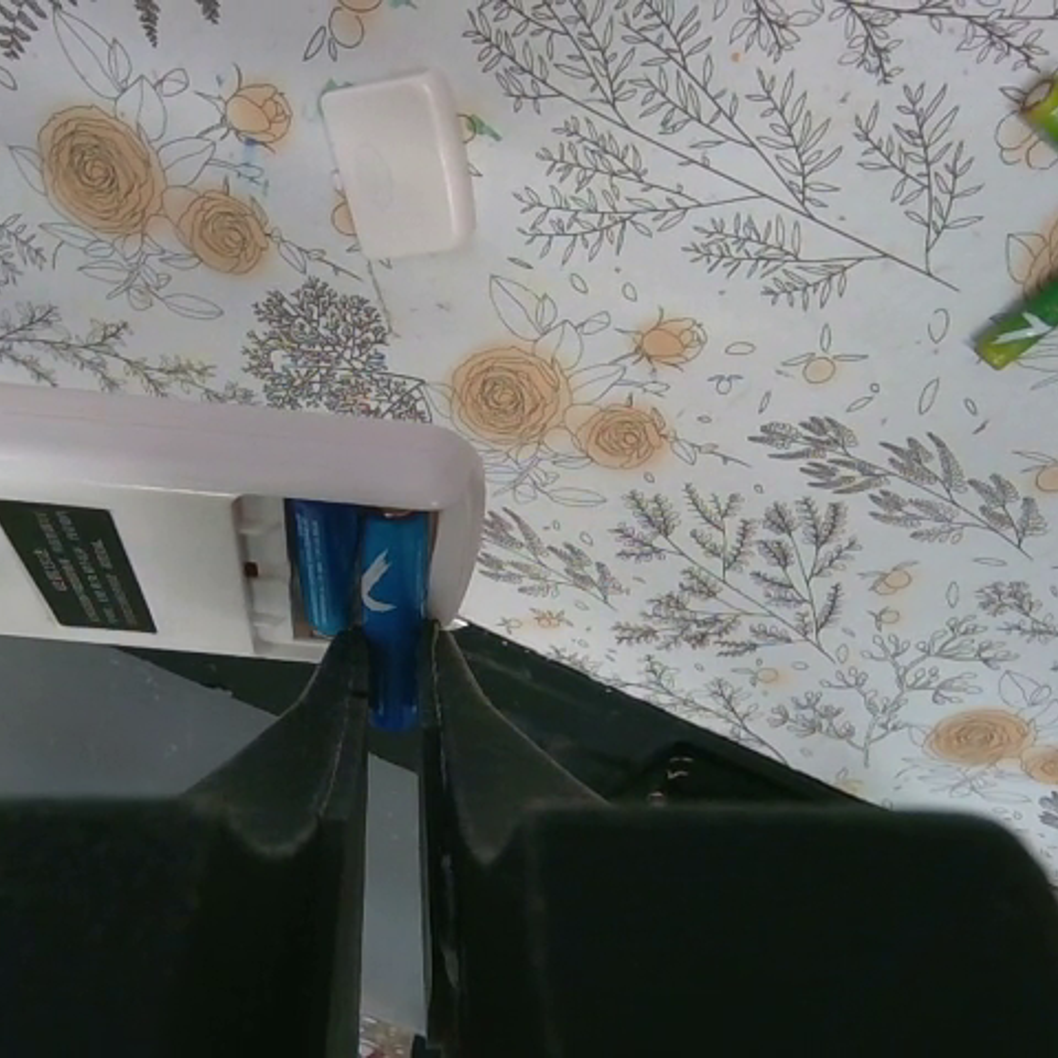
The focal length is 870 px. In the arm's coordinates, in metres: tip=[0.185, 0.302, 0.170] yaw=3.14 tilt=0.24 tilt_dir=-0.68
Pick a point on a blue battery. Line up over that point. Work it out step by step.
Blue battery: pixel (393, 538)
Spot straight below the gripper: (500, 270)
Gap right in the picture: about 0.001 m
Gap up in the picture: about 0.030 m (measured in the arm's xy plane; from this camera angle, the point appears below the landing spot)
Picture right, in the arm's axes = (cos(yaw), sin(yaw)) = (cos(3.14), sin(3.14)) = (-1.000, 0.002)
Picture up, in the arm's axes = (-sin(yaw), cos(yaw)) = (-0.002, -1.000)
Move = gap right * picture right + gap up * picture up = 0.001 * (-1.000, 0.002) + 0.030 * (-0.002, -1.000) = (-0.001, -0.030) m
Target = tip + move = (0.185, 0.302) + (-0.001, -0.030) = (0.184, 0.272) m
Length of the move = sqrt((-0.001)^2 + (-0.030)^2) = 0.030 m
Lined up to begin with (within 0.02 m)? 0.030 >= 0.02, so no
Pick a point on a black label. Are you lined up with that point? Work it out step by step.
Black label: pixel (69, 549)
Spot straight below the gripper: (500, 270)
Gap right in the picture: about -0.046 m
Gap up in the picture: about 0.028 m (measured in the arm's xy plane; from this camera angle, the point appears below the landing spot)
Picture right, in the arm's axes = (cos(yaw), sin(yaw)) = (cos(3.14), sin(3.14)) = (-1.000, 0.002)
Picture up, in the arm's axes = (-sin(yaw), cos(yaw)) = (-0.002, -1.000)
Move = gap right * picture right + gap up * picture up = -0.046 * (-1.000, 0.002) + 0.028 * (-0.002, -1.000) = (0.046, -0.028) m
Target = tip + move = (0.185, 0.302) + (0.046, -0.028) = (0.231, 0.274) m
Length of the move = sqrt(0.046^2 + (-0.028)^2) = 0.054 m
Lined up (within 0.02 m)? 0.054 >= 0.02, so no
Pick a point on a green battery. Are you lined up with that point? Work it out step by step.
Green battery: pixel (1019, 329)
Spot straight below the gripper: (500, 270)
Gap right in the picture: about 0.146 m
Gap up in the picture: about -0.002 m
Picture right, in the arm's axes = (cos(yaw), sin(yaw)) = (cos(3.14), sin(3.14)) = (-1.000, 0.002)
Picture up, in the arm's axes = (-sin(yaw), cos(yaw)) = (-0.002, -1.000)
Move = gap right * picture right + gap up * picture up = 0.146 * (-1.000, 0.002) + (-0.002) * (-0.002, -1.000) = (-0.146, 0.002) m
Target = tip + move = (0.185, 0.302) + (-0.146, 0.002) = (0.039, 0.304) m
Length of the move = sqrt((-0.146)^2 + 0.002^2) = 0.146 m
Lined up (within 0.02 m)? 0.146 >= 0.02, so no
